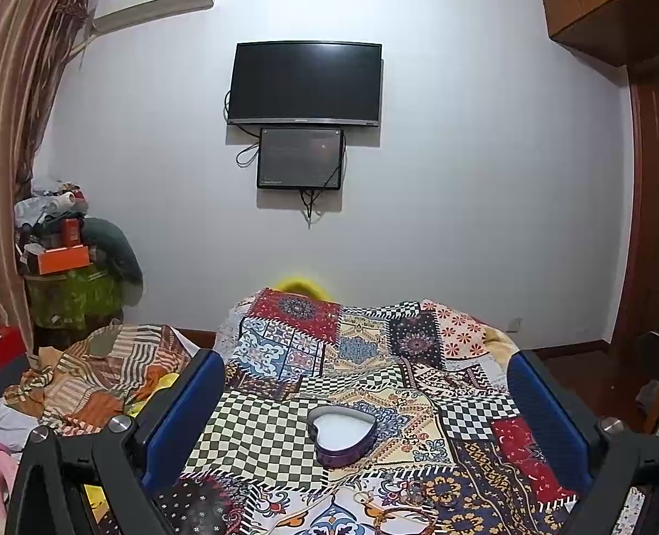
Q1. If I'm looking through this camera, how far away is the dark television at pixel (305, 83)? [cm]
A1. ~144 centimetres

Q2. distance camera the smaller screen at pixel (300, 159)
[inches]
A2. ~59 inches

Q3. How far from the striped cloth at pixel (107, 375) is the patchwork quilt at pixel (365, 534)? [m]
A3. ~0.99 metres

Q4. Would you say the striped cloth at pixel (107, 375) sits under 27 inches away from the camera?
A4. No

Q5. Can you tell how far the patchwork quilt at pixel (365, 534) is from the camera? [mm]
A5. ~247 millimetres

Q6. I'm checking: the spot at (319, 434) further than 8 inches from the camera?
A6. Yes

